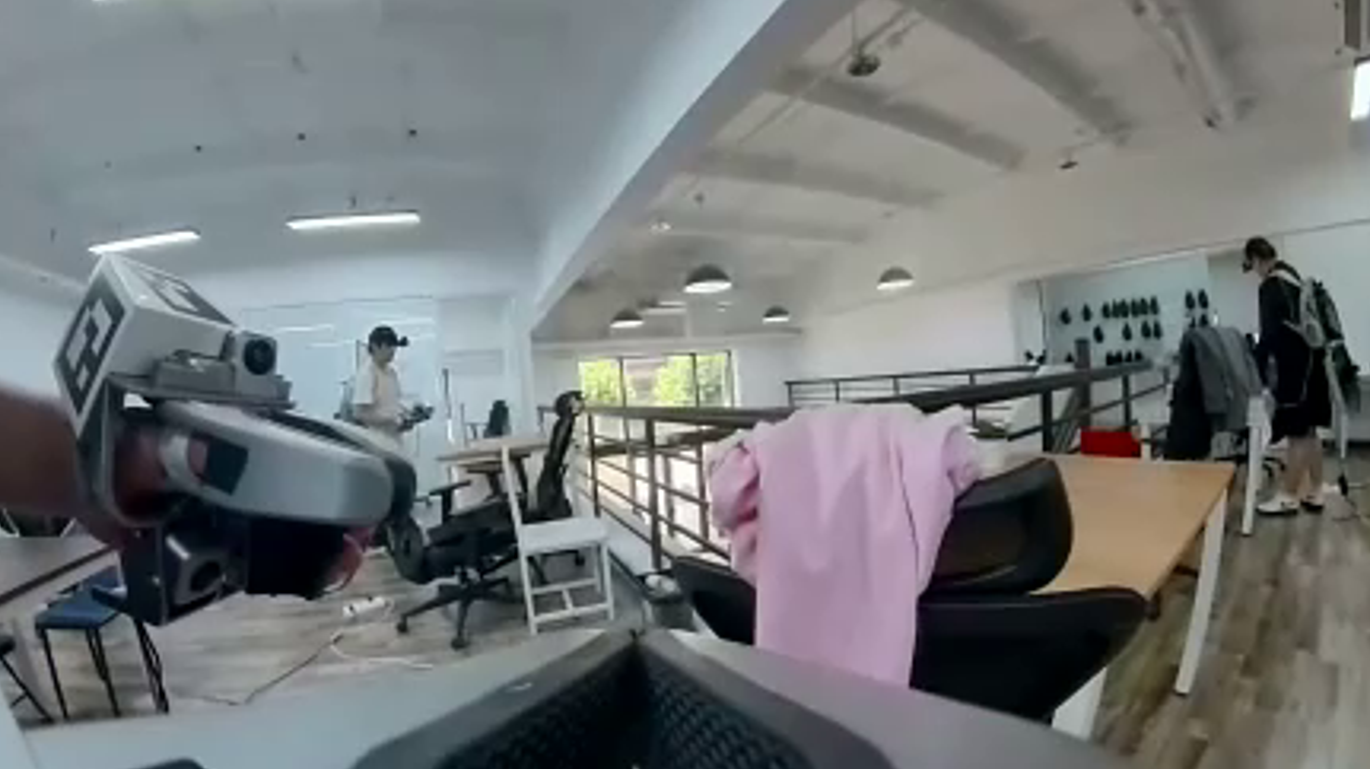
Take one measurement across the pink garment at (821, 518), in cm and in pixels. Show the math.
Real size ≈ 15.2 cm
Edges: (710, 487), (936, 551)
Size in the image = √((936 - 710)² + (551 - 487)²) = 235 px
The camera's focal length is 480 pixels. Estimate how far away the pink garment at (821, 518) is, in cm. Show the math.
Depth = focal length × real size / size in the image = 480 × 15.2 / 235 = 31.0 cm
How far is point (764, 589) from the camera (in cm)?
31.7
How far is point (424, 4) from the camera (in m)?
2.604
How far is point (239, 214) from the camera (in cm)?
459.3
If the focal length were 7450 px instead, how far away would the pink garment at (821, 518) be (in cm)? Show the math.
Depth = focal length × real size / size in the image = 7450 × 15.2 / 235 = 481.9 cm
